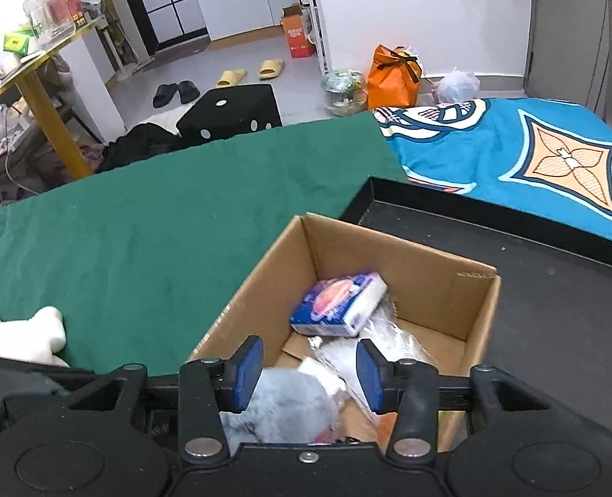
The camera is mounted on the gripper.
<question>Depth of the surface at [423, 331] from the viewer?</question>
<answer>28.0 centimeters.</answer>
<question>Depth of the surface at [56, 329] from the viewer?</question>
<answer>34.8 centimeters.</answer>
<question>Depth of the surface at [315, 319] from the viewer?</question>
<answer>26.3 centimeters.</answer>
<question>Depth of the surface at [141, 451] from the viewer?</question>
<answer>5.0 centimeters.</answer>
